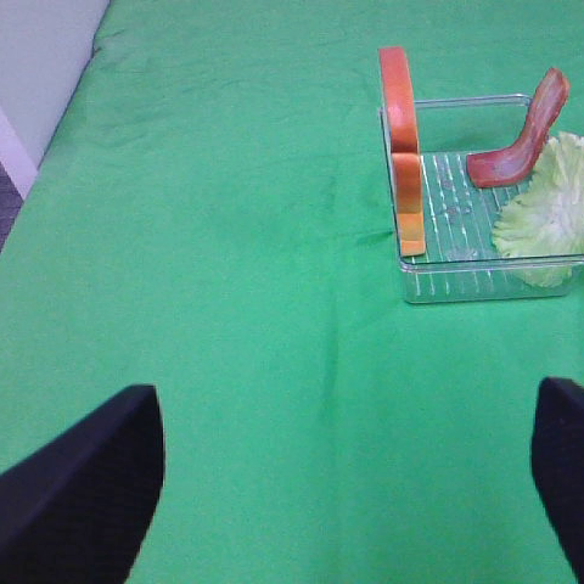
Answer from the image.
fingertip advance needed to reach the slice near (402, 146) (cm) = 29.9
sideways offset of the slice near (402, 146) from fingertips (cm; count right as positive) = +4.2
